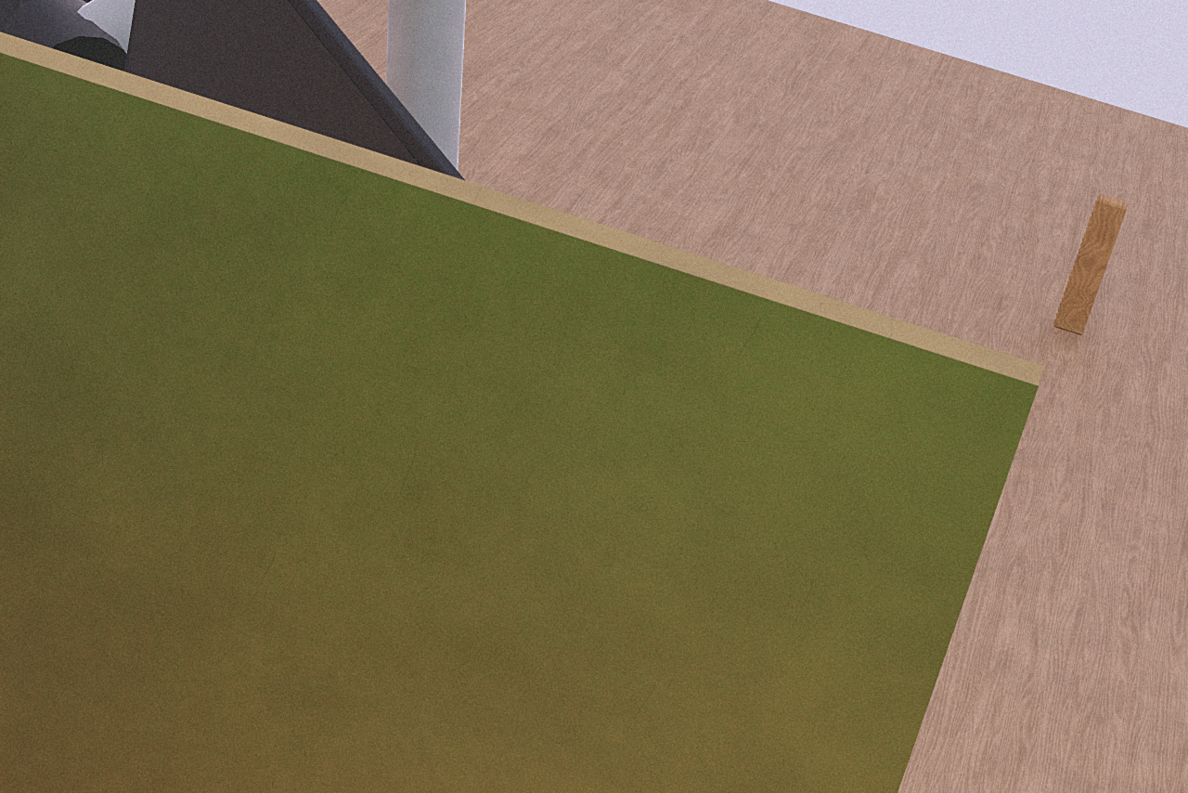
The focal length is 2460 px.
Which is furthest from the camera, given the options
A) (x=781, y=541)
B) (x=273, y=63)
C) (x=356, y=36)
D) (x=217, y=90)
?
(x=356, y=36)

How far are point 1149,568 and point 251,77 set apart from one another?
268.2 cm

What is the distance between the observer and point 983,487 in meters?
0.884

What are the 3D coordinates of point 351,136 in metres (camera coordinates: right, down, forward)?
(-0.119, -0.127, 1.200)

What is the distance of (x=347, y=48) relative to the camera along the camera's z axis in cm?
121.3

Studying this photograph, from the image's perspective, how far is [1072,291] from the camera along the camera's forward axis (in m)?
4.548

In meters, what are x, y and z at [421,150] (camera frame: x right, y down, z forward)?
(-0.078, -0.112, 1.119)

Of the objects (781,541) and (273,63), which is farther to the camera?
(273,63)

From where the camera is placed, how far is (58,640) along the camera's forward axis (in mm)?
1013

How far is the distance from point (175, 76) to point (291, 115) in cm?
21.4

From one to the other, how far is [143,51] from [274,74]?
254 millimetres

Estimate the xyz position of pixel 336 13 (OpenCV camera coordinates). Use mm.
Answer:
(-550, -818, 5252)

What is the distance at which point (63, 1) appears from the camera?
1755 millimetres

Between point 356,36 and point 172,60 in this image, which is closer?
point 172,60

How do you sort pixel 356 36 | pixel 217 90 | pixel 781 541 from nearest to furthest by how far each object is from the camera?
pixel 781 541, pixel 217 90, pixel 356 36

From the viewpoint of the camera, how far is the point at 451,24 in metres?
1.879

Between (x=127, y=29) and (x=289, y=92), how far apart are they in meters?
0.493

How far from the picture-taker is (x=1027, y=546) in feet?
12.283

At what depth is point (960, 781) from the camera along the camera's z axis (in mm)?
3107

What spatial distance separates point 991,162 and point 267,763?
14.888 ft

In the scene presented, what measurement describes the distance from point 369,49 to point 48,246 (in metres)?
4.207

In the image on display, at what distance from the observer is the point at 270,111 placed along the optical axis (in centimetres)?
130.9
